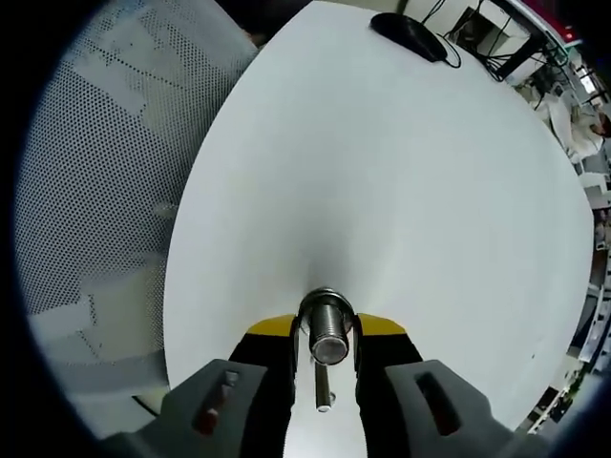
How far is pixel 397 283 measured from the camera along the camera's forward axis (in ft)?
0.501

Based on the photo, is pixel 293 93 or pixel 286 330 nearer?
pixel 286 330

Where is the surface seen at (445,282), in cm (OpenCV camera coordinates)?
(11.7, 5.0, 15.4)

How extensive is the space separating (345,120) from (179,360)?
294mm

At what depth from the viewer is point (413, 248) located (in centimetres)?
15.4

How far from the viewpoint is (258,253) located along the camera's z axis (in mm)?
151

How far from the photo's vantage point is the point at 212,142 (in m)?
0.155

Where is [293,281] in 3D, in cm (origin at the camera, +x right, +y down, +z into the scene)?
(-1.8, 4.1, 15.1)

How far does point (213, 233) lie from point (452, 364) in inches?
11.16

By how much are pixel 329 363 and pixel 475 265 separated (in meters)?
0.173

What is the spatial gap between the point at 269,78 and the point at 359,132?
0.109 m

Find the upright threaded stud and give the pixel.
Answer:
[327,329]

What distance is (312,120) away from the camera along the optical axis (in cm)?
15.8

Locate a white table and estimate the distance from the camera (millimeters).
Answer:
(401, 191), 156 millimeters

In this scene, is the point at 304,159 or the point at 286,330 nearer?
the point at 286,330

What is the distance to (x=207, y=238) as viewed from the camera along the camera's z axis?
0.495 ft

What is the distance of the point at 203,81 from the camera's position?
0.513 feet

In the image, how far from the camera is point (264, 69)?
16.0 centimetres
